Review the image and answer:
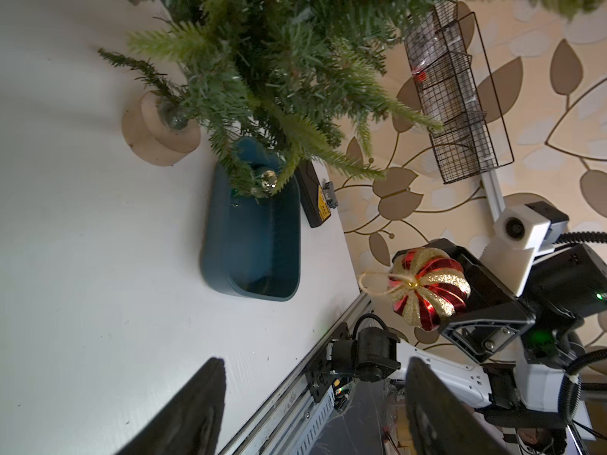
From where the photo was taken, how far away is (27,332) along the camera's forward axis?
0.748ft

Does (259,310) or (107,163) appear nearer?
(107,163)

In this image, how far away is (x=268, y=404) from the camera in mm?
409

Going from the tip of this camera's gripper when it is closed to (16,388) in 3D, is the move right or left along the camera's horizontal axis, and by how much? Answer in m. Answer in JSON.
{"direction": "left", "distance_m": 0.236}

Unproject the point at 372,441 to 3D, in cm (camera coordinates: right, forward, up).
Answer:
(17.7, 63.6, -50.9)

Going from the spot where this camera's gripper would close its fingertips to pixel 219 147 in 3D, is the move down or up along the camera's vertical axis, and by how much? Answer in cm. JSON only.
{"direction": "up", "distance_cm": 13.2}

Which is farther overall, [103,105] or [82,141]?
[103,105]

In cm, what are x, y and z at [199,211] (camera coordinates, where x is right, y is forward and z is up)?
(-15.6, 39.0, 2.2)

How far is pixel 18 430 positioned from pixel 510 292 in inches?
17.59

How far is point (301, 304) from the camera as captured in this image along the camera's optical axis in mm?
537

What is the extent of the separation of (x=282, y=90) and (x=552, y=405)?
515 mm

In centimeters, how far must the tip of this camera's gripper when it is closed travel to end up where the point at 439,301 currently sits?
18.1

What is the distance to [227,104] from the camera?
0.20 meters

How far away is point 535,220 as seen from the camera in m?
0.22

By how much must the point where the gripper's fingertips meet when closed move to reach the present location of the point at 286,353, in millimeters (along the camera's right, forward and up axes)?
(-34, 374, -167)

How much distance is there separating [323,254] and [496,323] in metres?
0.44

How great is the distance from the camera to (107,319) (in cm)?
27.2

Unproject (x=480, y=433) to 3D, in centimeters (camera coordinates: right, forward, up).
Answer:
(4.3, 5.9, -4.6)

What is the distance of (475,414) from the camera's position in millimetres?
449

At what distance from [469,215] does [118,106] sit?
2.522 feet

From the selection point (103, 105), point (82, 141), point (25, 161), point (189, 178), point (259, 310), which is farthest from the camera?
point (259, 310)

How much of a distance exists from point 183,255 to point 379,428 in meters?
0.69

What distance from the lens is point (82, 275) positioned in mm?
265

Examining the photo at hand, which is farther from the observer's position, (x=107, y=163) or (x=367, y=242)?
(x=367, y=242)

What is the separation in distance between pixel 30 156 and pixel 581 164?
92.9 centimetres

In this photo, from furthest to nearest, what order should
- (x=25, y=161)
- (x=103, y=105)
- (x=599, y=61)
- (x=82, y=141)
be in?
(x=599, y=61), (x=103, y=105), (x=82, y=141), (x=25, y=161)

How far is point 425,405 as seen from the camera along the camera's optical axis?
0.247ft
